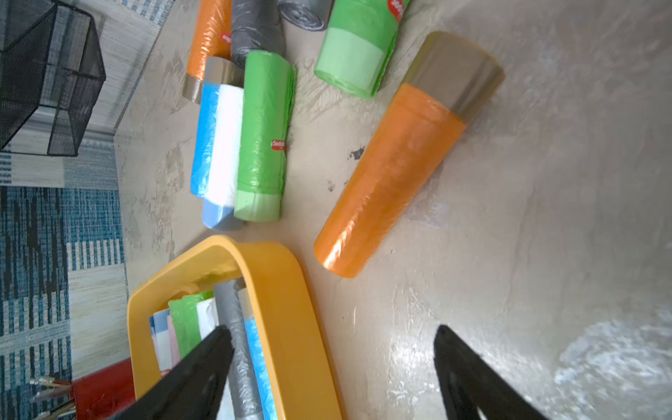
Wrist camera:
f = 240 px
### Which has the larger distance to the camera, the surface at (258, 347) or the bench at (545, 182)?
The surface at (258, 347)

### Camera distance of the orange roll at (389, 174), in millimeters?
140 mm

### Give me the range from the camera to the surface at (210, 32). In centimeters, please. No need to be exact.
28 cm

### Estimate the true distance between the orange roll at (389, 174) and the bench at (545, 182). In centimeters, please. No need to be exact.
9 cm

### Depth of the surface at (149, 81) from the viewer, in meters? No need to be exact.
0.51 m

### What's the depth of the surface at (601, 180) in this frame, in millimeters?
118 mm

